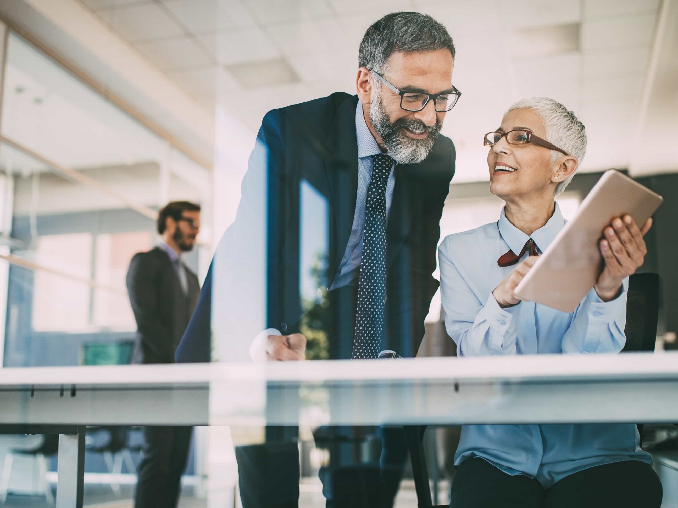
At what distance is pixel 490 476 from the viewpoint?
1.14 metres

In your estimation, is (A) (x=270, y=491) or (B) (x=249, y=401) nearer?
(B) (x=249, y=401)

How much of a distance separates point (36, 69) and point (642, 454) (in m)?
3.89

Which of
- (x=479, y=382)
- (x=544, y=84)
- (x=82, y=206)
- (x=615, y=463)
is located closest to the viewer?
(x=479, y=382)

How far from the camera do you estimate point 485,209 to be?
1.68 meters

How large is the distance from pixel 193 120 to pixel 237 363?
3719 mm

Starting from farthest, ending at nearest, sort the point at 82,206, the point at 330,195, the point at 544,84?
the point at 82,206, the point at 544,84, the point at 330,195

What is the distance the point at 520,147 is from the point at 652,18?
1883 millimetres

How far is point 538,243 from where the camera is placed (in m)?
1.62

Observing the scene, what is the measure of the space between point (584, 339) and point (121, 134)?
13.2 feet

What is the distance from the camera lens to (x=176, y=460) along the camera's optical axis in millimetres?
2845

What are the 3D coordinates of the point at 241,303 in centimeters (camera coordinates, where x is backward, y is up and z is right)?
(-198, -15, -29)

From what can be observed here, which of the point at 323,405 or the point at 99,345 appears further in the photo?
the point at 99,345

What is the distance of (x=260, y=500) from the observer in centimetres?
162

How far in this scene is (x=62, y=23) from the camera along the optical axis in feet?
12.0

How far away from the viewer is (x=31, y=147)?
3958 millimetres

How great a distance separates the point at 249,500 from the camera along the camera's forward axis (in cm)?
161

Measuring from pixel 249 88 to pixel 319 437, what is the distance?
1.78 meters

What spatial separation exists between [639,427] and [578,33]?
2225 millimetres

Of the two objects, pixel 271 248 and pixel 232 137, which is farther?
pixel 232 137

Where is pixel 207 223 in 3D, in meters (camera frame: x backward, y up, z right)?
(-5.17, 0.24, -1.03)

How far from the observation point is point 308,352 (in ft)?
7.86

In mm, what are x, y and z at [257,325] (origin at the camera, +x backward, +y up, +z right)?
(-1875, -204, -231)
